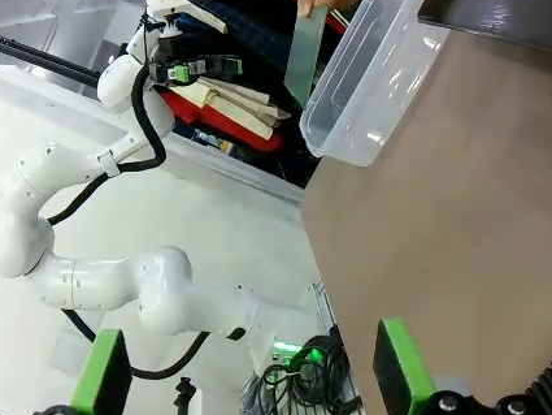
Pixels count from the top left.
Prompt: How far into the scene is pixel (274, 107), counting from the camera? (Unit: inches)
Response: Approximately 80.1 in.

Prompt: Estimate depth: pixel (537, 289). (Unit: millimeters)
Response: Depth: 377 mm.

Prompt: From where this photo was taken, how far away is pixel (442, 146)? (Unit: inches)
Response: 24.2 in or so.

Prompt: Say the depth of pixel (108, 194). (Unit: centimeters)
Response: I'd estimate 199.0 cm.

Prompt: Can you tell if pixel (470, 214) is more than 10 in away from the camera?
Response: yes

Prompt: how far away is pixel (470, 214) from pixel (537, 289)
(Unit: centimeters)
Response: About 14.9 cm apart.

